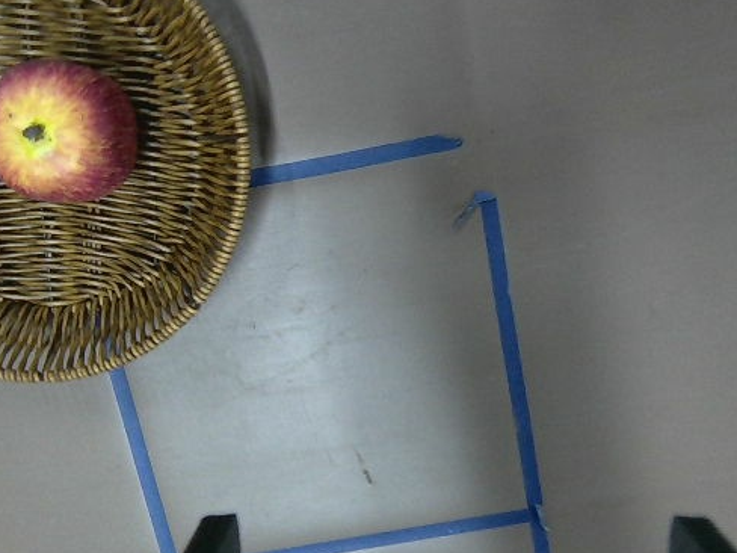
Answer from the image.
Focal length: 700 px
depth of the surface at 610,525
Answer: 43.2cm
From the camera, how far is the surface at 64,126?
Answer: 33.0cm
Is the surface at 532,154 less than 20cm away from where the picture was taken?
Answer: no
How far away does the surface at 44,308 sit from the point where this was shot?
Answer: 40.9cm
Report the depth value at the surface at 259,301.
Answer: 41.1cm
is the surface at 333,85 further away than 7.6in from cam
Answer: yes
